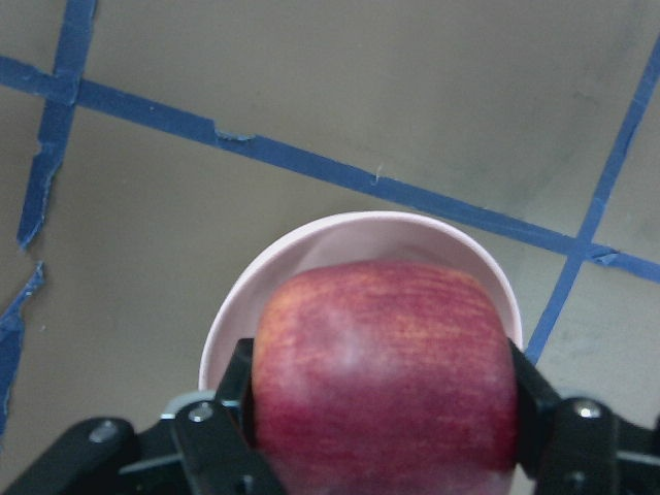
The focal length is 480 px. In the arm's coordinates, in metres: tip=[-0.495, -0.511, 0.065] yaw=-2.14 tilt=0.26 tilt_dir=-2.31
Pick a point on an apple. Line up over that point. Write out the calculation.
Apple: at (384, 381)
Spot straight below the gripper: (373, 362)
Gap right in the picture: about -0.011 m (measured in the arm's xy plane; from this camera angle, the point appears right of the landing spot)
Gap up in the picture: about 0.019 m (measured in the arm's xy plane; from this camera angle, the point appears below the landing spot)
Picture right, in the arm's axes = (cos(yaw), sin(yaw)) = (cos(-2.14), sin(-2.14)) = (-0.539, -0.842)
Picture up, in the arm's axes = (-sin(yaw), cos(yaw)) = (0.842, -0.539)
Move = gap right * picture right + gap up * picture up = -0.011 * (-0.539, -0.842) + 0.019 * (0.842, -0.539) = (0.022, -0.001) m
Target = tip + move = (-0.495, -0.511) + (0.022, -0.001) = (-0.473, -0.512) m
Distance to move = sqrt(0.022^2 + (-0.001)^2) = 0.022 m
Lined up already (within 0.02 m)? 0.022 >= 0.02, so no
